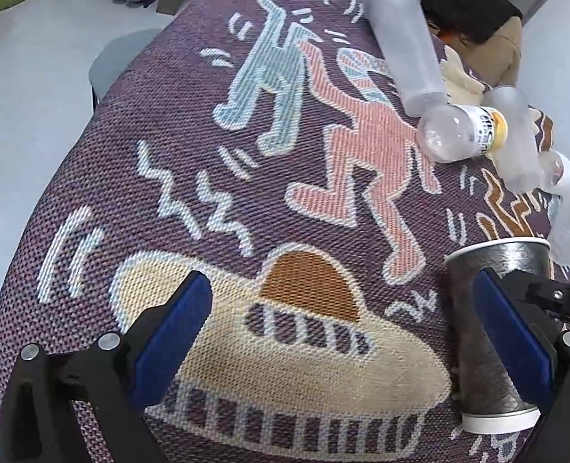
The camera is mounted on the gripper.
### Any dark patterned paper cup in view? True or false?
True

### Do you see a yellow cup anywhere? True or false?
False

